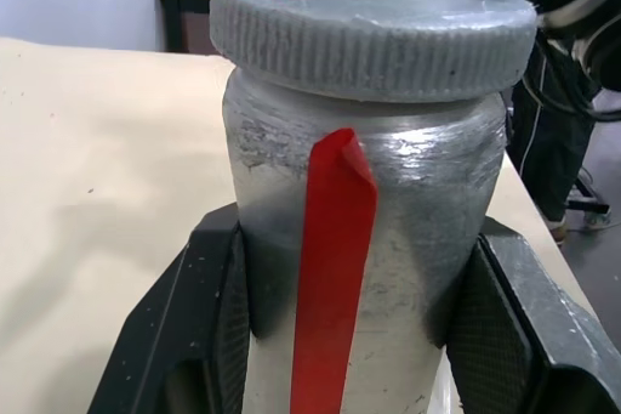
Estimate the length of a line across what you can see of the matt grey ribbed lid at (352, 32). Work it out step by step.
Actual span ≈ 4.4 cm
Endpoints: (210, 22), (529, 45)
Span in the image = √((529 − 210)² + (45 − 22)²) = 320 px
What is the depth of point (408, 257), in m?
0.07
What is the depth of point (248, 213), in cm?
7.4
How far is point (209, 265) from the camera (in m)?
0.07
